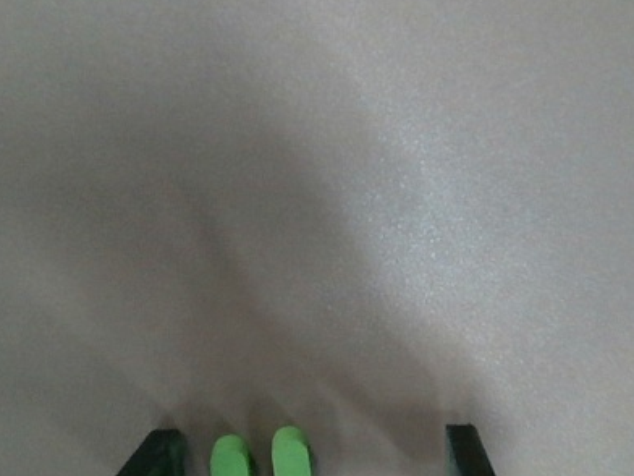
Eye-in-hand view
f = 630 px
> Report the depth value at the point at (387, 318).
Roughly 15.2 centimeters from the viewpoint.
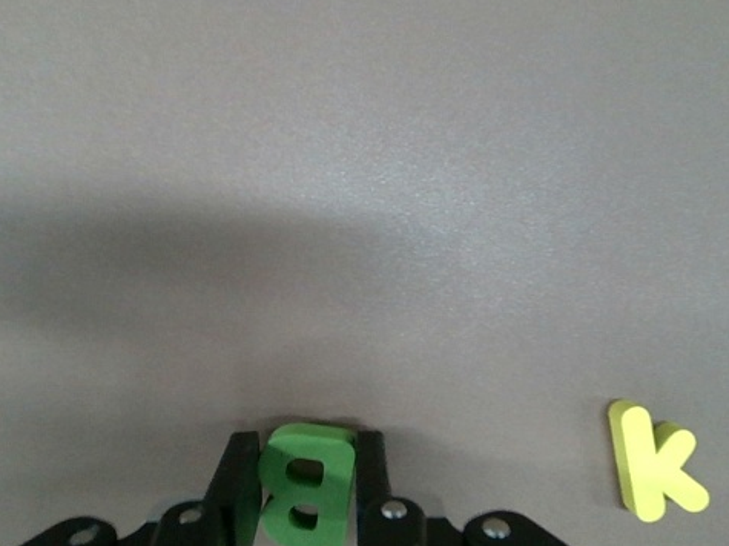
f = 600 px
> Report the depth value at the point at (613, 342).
Roughly 17.4 centimeters from the viewpoint.
